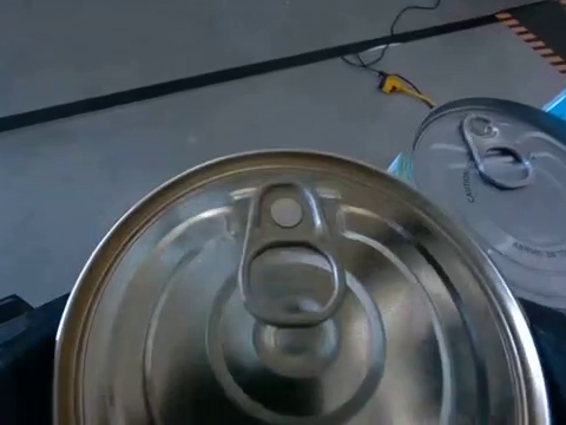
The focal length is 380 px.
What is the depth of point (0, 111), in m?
1.402
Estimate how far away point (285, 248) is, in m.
0.081
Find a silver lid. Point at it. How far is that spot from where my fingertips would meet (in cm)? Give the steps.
Where the fingertips would meet: pixel (281, 283), depth ≈ 11.0 cm
Silver lid: pixel (288, 300), depth ≈ 7.7 cm
Forward = object depth - fingertip depth = 7.7 - 11.0 = -3.3 cm
Right of the fingertips ≈ -0.2 cm
Down from the fingertips ≈ -0.2 cm
Total distance = √(forward² + right² + down²) = √((-3.3)² + (-0.2)² + (-0.2)²) = 3.3 cm
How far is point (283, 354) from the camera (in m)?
0.073
